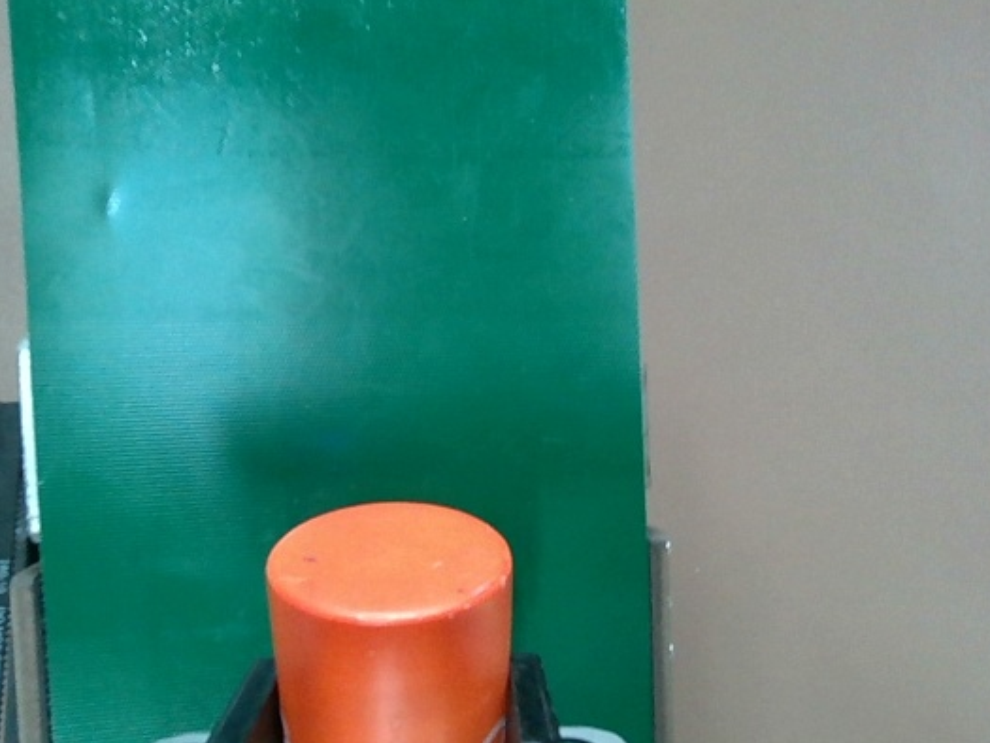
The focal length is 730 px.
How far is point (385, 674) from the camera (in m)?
0.12
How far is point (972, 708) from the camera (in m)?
0.28
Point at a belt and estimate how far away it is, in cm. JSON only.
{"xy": [327, 298], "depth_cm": 17.8}
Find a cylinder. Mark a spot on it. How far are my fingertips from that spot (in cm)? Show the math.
Where the fingertips would meet: at (397, 695), depth ≈ 16.4 cm
Cylinder: at (391, 683), depth ≈ 12.1 cm
Ahead = object depth - fingertip depth = 12.1 - 16.4 = -4.3 cm
Right of the fingertips ≈ 0.2 cm
Down from the fingertips ≈ -1.9 cm
Straight-line distance = sqrt(ahead^2 + right^2 + down^2) = sqrt((-4.3)^2 + 0.2^2 + (-1.9)^2) = 4.7 cm
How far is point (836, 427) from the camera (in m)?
0.27
